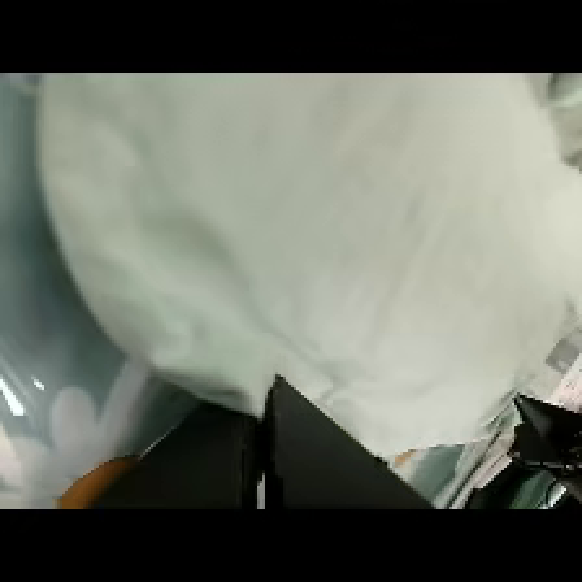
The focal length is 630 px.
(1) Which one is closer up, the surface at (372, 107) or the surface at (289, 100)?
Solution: The surface at (289, 100) is in front.
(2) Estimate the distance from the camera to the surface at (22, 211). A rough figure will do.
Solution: Around 136 millimetres.
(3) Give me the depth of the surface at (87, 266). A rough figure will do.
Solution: Close to 157 millimetres.
